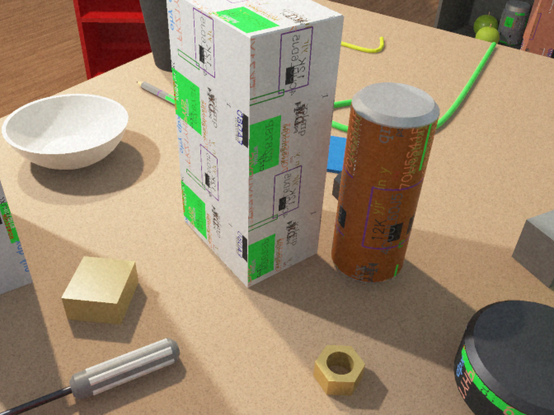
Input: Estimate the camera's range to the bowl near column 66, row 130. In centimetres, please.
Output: 53.6 cm
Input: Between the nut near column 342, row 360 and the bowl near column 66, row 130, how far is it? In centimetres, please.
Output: 34.8 cm
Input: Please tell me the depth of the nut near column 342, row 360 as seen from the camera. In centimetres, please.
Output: 34.3 cm
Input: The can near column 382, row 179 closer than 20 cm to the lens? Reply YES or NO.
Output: NO
